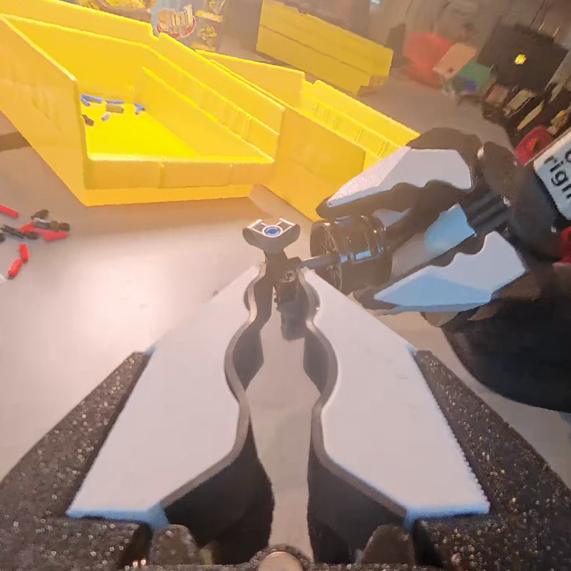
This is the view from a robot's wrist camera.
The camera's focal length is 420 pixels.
The point at (514, 286) nearer to the lens than the point at (514, 53)?
Yes.
Tell me the distance from the camera to the point at (181, 200). Measure in mm.
The point at (181, 200) has a depth from the camera of 435 mm.
I'd like to know which is nearer the camera: the point at (36, 458) or the point at (336, 111).
Of the point at (336, 111) and the point at (36, 458), the one nearer the lens is the point at (36, 458).
Kindly provide the distance between the point at (398, 400) and the point at (36, 458). Measure in mm.
A string stretched from the point at (398, 400) to the point at (36, 458) would measure 66 mm.
depth from camera for the point at (398, 400)
Measure in mm.
The photo places the point at (398, 400) at a depth of 82 mm.
